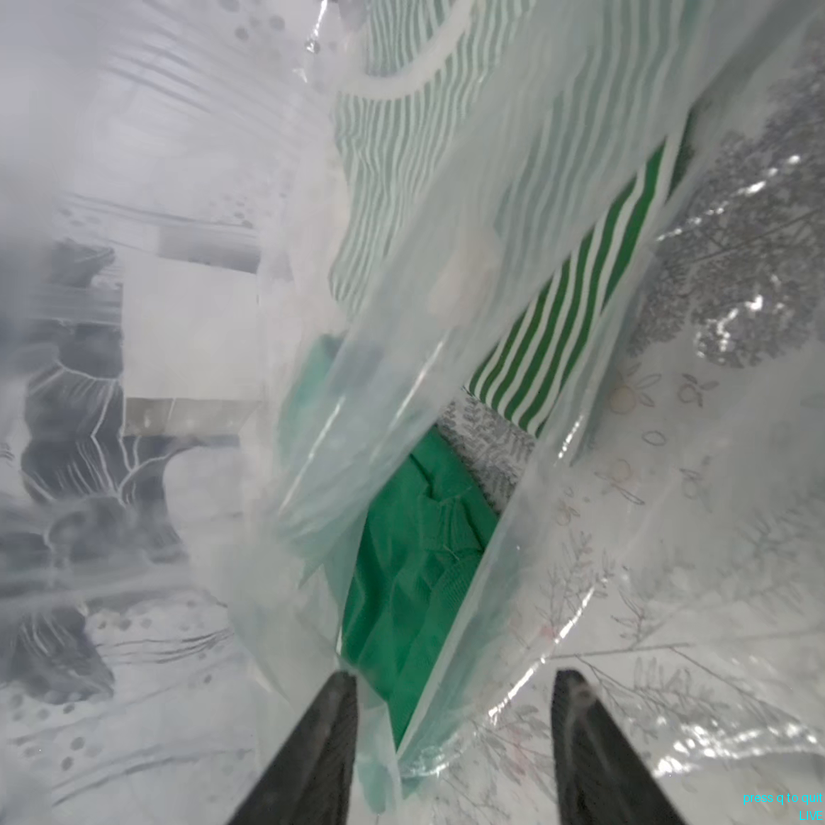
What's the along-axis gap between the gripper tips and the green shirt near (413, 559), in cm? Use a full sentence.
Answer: The approach-axis offset between the TCP and the green shirt near (413, 559) is 16.0cm.
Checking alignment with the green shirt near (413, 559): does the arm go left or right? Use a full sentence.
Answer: In this image, the green shirt near (413, 559) sits on the gripper's left.
